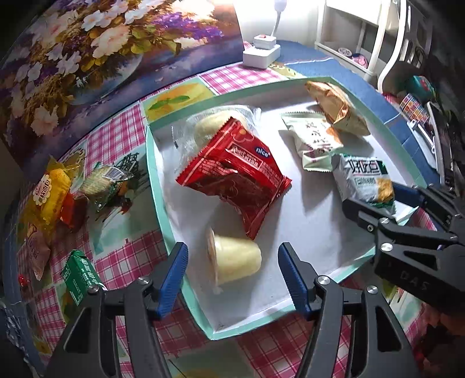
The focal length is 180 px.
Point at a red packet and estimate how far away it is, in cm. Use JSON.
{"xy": [236, 168], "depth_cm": 12.6}
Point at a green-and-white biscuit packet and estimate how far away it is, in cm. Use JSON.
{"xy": [317, 141], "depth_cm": 16.6}
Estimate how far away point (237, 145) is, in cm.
13.2
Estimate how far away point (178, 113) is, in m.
0.196
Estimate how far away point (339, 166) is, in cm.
14.4
